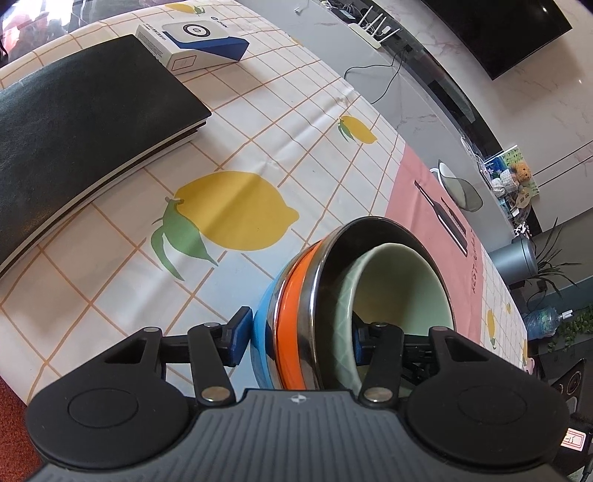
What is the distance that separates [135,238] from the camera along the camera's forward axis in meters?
0.156

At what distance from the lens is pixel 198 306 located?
0.545 feet

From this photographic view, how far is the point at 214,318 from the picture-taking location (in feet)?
0.553

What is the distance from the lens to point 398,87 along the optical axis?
1127 mm

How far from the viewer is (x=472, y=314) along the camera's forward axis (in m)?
0.379

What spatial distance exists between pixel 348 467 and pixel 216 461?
2.4 centimetres

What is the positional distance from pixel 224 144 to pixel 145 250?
11.7 cm

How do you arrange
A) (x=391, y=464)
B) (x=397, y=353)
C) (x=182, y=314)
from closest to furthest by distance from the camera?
(x=391, y=464) → (x=397, y=353) → (x=182, y=314)

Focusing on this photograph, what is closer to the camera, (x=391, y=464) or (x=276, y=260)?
(x=391, y=464)

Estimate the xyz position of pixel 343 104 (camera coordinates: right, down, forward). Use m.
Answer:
(0.069, -0.213, 0.369)

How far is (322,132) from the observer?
12.17 inches

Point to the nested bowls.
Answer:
(334,289)

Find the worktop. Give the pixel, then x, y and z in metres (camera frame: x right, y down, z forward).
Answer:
(259, 148), at (-0.035, -0.091, 0.243)

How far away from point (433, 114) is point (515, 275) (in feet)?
3.386

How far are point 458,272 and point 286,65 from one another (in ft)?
1.343

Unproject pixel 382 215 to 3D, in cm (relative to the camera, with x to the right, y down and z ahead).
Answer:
(10.0, -3.8, 31.5)

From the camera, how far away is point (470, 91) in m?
1.129

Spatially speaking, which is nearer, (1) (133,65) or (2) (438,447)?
(2) (438,447)

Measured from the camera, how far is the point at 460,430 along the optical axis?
0.136 ft
